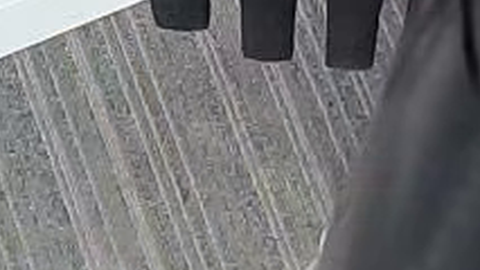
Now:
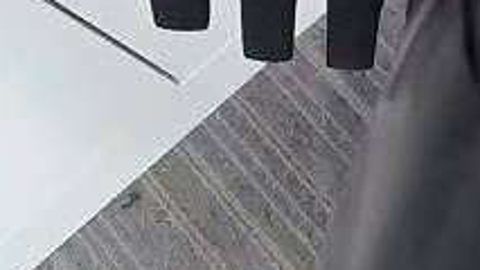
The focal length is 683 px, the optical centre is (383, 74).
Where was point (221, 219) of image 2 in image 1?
[245, 58]
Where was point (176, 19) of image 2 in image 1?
on the gripper
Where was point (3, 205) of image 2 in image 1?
out of view
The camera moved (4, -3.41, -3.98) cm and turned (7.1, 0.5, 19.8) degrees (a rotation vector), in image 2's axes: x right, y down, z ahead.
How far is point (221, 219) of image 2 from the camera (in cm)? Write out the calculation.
In image 1: (245, 58)
Lens distortion: small
Without the rotation = (245, 58) rotated by (-7.1, -0.5, -19.8) degrees = (255, 191)
Parallax in x = 255 - 221 = 34 px
Pixels from centre = 255 - 383 = -128 px
Depth = (focal length * move right - pixels from centre * move ahead) / parallax = (683 * 4 - (-128) * (-3.98)) / 34 = (2732 - 509.44) / 34 = 2222.56 / 34 = 65.4 cm
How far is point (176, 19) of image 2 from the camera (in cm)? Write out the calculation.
In image 1: it moves with the camera, so can't triangulate
Estimated depth ≈ 14.8 cm
